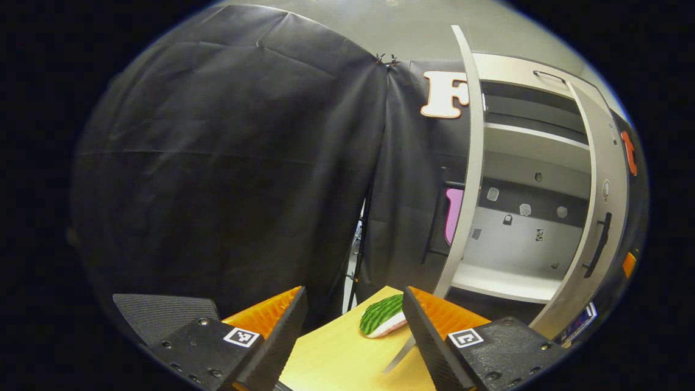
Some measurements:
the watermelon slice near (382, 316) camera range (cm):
52.1
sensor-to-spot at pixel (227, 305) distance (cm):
41.1
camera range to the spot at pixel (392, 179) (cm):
88.6
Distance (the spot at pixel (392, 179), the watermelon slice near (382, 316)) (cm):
65.9
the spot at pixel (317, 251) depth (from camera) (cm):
68.1
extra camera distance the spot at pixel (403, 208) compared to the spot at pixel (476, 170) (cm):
70.0
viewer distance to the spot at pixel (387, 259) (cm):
90.6
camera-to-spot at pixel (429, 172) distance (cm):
80.2
